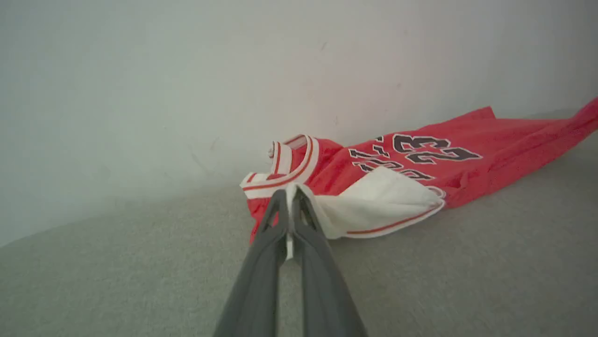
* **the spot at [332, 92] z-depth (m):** 0.41
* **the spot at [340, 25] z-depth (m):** 0.35
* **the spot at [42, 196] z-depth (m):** 0.38
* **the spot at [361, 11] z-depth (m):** 0.34
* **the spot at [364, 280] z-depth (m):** 0.17
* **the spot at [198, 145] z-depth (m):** 0.40
